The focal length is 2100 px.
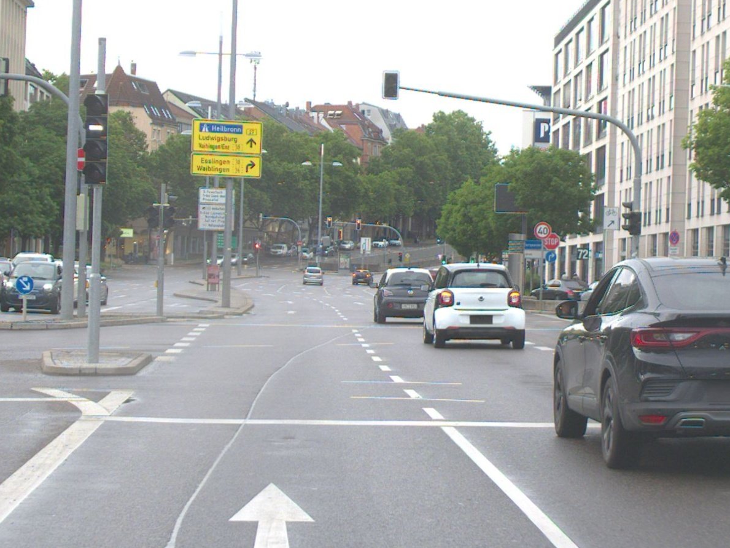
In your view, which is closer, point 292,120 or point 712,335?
point 712,335

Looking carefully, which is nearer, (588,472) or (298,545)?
(298,545)

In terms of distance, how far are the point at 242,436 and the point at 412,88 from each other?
37.0m

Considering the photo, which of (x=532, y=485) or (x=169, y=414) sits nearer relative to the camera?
(x=532, y=485)

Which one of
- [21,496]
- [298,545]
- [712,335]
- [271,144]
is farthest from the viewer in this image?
[271,144]

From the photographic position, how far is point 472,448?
678 inches

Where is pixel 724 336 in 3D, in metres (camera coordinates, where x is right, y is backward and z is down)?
(2.43, -14.25, 0.42)

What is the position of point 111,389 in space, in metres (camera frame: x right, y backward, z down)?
(-2.87, -23.76, 1.30)

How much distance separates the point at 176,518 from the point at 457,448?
14.7ft

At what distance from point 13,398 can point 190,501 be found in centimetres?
972

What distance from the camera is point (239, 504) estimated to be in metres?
13.2

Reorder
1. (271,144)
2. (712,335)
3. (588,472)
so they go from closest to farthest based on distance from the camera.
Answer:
(712,335) < (588,472) < (271,144)

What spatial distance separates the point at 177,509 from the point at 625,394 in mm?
3865

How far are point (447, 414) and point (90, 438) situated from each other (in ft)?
14.6

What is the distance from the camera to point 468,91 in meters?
54.7

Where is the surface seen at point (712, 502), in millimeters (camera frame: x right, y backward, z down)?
(2250, -13658, 1465)

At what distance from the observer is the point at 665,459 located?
47.2 ft

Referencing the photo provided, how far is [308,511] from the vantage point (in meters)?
13.0

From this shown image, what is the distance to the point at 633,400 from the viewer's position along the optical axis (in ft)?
50.0

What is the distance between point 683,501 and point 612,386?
227 centimetres

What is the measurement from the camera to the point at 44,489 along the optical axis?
543 inches

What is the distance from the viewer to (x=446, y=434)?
18.6 metres

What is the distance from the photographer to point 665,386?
561 inches
